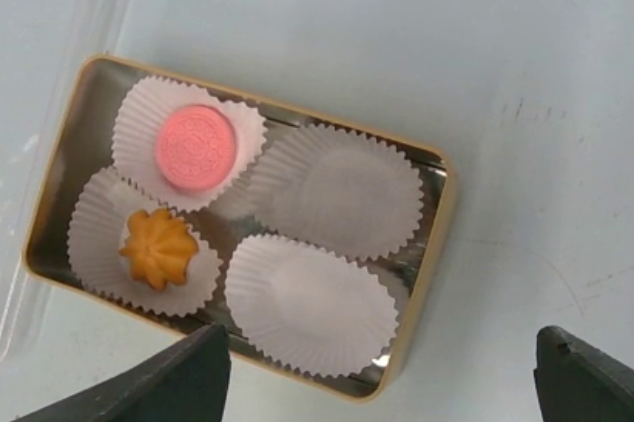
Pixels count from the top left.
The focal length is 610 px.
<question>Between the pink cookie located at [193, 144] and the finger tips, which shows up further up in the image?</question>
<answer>the pink cookie located at [193, 144]</answer>
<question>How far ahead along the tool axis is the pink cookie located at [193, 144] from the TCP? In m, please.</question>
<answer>0.158</answer>
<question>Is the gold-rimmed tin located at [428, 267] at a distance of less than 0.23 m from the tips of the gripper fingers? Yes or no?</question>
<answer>yes</answer>
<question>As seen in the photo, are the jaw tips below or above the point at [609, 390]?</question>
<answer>above</answer>
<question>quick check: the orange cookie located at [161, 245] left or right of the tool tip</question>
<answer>left</answer>
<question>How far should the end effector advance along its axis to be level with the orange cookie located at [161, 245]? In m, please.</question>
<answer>0.125</answer>
